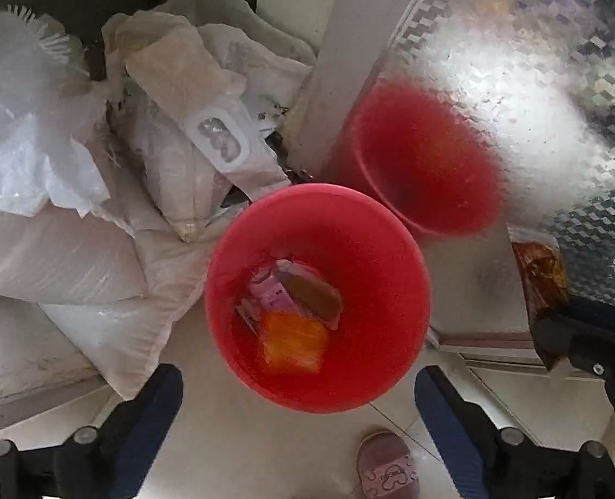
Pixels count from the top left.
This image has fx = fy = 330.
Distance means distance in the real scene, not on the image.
### The point at column 484, row 50 is how far from the point at column 202, row 130?
24.1 centimetres

### Camera-to-point at column 202, row 130 range?
28.3 centimetres

### what depth is the point at column 176, row 436 at
45.1 centimetres

### Which one's further back, the point at column 122, row 65 or the point at column 287, row 146?
the point at column 287, row 146

### Which is farther from the spot the photo was taken from, the point at column 375, row 265 or the point at column 484, row 50?
the point at column 375, row 265

